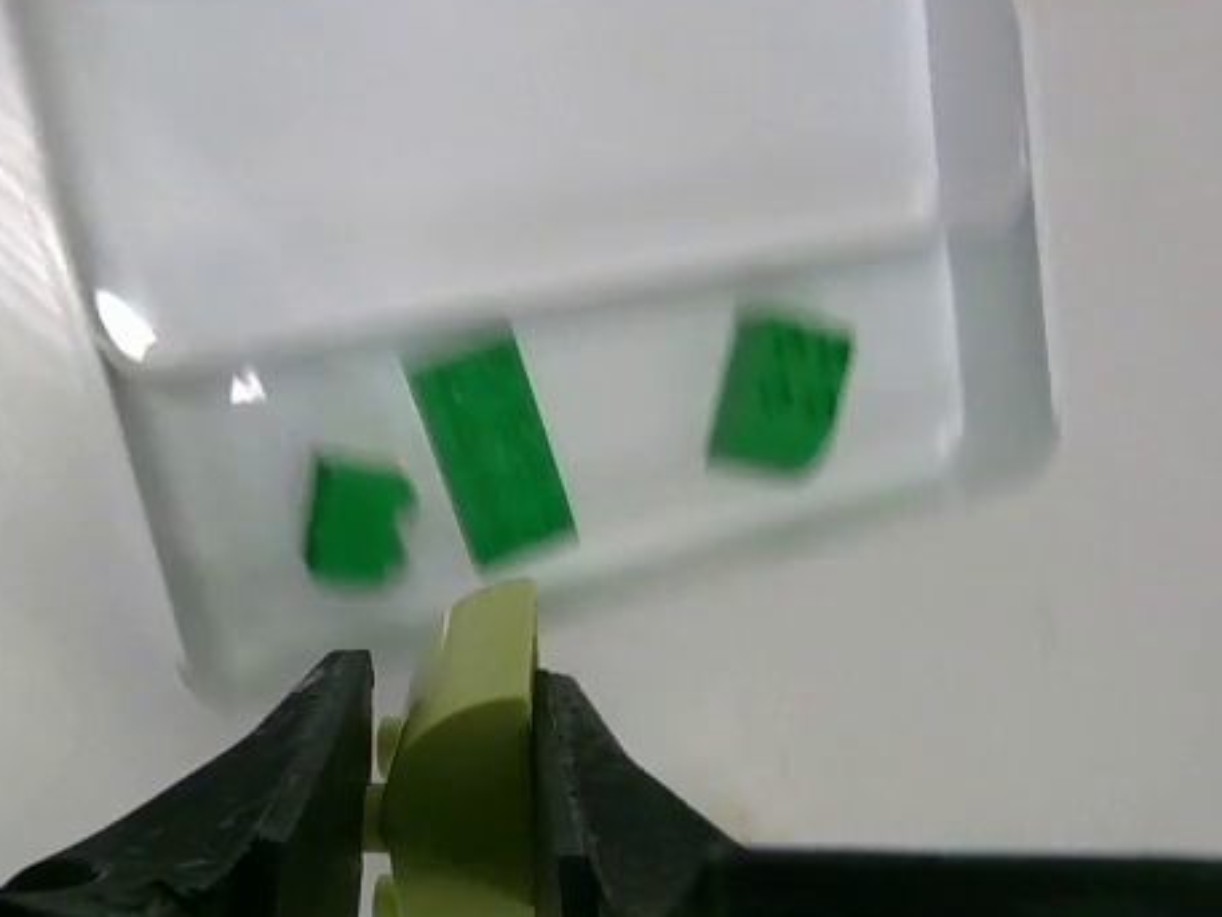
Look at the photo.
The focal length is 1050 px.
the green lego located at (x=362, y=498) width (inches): 1.0
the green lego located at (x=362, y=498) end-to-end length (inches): 1.3
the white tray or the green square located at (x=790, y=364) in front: white tray
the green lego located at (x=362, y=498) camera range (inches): 11.4
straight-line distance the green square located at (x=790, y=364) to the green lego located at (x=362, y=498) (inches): 5.6
